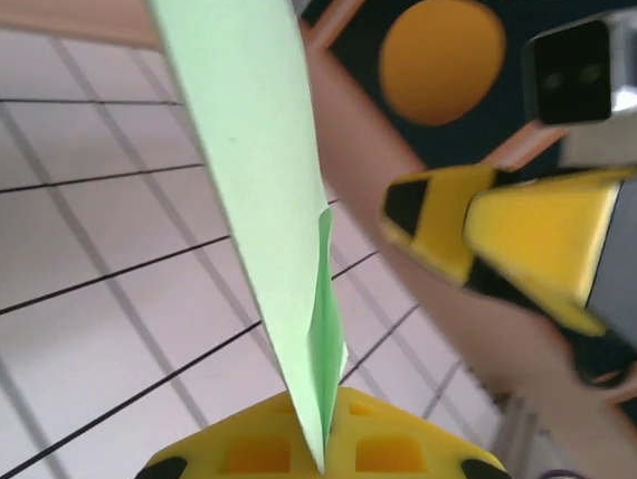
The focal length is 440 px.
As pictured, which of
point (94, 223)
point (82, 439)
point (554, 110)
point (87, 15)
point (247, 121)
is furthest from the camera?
point (87, 15)

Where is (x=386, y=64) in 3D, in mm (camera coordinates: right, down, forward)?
(106, -275, 700)

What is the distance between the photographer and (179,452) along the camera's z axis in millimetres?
65

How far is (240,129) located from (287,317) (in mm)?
27

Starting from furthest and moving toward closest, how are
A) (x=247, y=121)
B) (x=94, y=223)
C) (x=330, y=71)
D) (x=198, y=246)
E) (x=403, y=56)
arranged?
(x=330, y=71) → (x=403, y=56) → (x=198, y=246) → (x=94, y=223) → (x=247, y=121)

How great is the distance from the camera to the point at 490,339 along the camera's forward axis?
70.4 cm

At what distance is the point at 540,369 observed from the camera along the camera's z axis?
67.3cm

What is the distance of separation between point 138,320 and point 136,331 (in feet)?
0.04

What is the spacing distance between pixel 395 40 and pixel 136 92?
391 millimetres

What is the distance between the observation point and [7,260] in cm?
32.8

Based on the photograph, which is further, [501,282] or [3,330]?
[3,330]

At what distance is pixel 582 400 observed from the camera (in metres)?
0.65

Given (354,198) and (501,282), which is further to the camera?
(354,198)

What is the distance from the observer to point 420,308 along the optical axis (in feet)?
2.20

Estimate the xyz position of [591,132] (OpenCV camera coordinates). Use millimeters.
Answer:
(114, -45, 184)

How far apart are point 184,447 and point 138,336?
32.1 centimetres

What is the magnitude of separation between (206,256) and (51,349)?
0.17 meters

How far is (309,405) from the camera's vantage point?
65 mm

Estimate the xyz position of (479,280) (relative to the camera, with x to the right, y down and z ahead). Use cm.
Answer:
(7.5, 1.9, 20.5)

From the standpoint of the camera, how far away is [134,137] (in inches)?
19.32

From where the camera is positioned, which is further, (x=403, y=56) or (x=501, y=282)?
(x=403, y=56)

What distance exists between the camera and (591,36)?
0.17 metres

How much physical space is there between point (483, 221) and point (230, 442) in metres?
0.10
